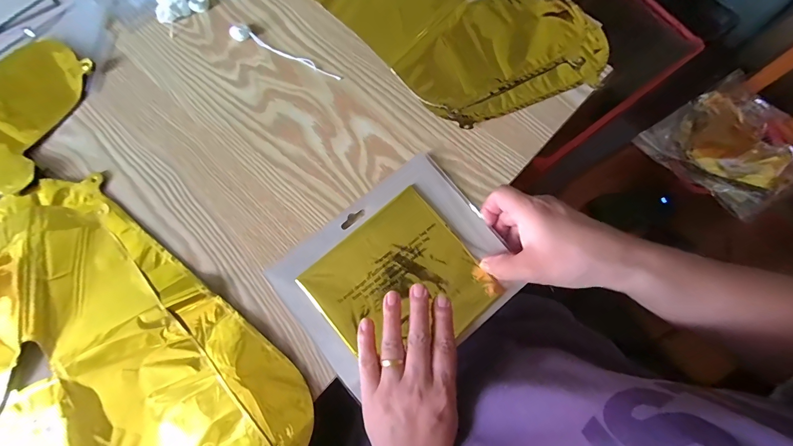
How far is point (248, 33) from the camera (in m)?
0.38
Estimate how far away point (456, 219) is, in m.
0.32
